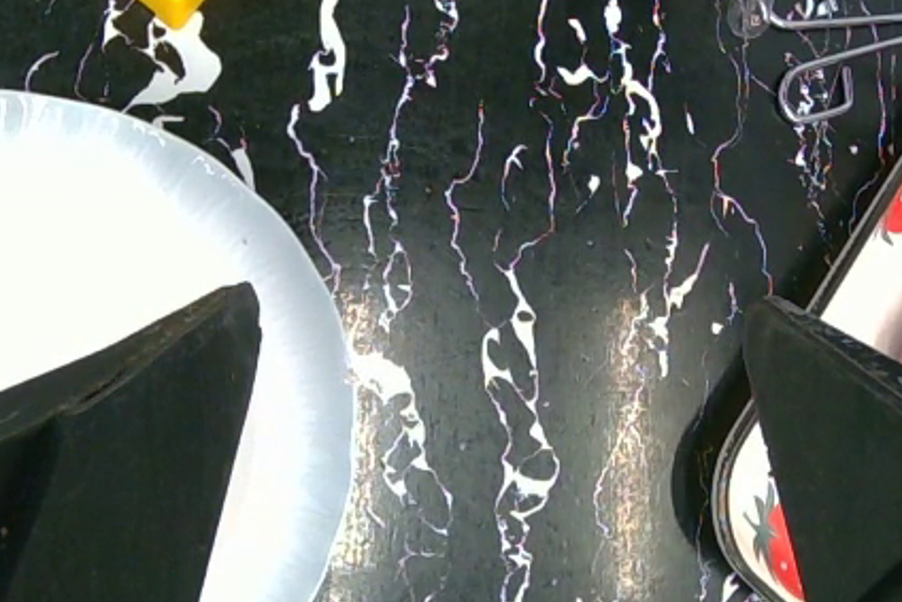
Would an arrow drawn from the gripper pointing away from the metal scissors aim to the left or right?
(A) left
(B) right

(A)

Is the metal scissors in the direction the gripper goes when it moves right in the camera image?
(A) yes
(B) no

(A)

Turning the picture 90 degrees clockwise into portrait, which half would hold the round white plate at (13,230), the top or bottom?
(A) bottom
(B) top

(B)

